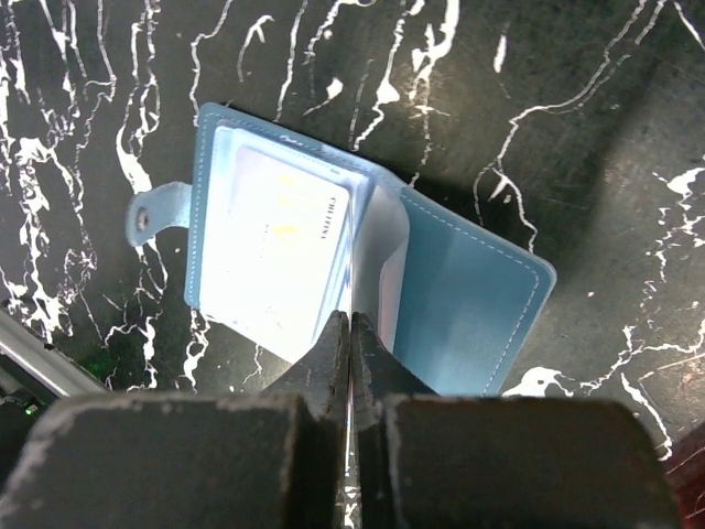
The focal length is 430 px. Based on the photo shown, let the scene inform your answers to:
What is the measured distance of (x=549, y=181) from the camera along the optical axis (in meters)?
0.142

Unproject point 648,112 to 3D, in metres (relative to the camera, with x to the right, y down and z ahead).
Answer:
(0.085, -0.046, 0.125)

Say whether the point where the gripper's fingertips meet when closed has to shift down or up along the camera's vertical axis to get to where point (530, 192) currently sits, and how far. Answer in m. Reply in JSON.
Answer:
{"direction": "up", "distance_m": 0.045}

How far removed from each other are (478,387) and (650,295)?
0.226 ft

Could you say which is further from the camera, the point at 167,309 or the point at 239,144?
the point at 167,309

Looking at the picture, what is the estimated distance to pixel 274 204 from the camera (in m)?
0.180

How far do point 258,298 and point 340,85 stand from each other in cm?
9.9

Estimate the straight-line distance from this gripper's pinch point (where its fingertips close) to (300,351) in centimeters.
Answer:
6.1

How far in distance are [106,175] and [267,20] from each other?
12.8cm

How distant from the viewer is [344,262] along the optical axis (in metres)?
0.176

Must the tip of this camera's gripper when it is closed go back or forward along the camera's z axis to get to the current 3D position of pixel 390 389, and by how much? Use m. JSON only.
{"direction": "back", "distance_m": 0.066}

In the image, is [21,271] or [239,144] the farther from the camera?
[21,271]

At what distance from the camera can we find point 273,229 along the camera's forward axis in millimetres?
184

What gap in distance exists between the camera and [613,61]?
0.123m

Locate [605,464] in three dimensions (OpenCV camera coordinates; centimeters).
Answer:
(1.8, 1.4, 3.1)

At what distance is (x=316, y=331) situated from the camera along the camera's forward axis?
7.59 inches

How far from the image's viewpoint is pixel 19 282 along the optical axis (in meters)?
0.307

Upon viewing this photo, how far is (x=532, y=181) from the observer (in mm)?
144

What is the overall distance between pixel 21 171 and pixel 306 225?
204mm

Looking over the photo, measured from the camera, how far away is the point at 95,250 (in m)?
0.256

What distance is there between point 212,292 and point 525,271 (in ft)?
0.480

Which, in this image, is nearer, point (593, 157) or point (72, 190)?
point (593, 157)

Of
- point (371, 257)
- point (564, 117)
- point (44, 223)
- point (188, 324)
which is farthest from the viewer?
point (44, 223)

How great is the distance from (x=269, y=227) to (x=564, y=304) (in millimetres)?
120

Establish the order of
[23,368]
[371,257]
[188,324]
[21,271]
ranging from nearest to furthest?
[371,257]
[188,324]
[21,271]
[23,368]

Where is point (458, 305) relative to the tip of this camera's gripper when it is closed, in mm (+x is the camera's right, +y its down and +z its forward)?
(40, -6, 12)

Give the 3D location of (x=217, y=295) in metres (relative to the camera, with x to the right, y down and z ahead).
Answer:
(-0.069, 0.013, 0.212)
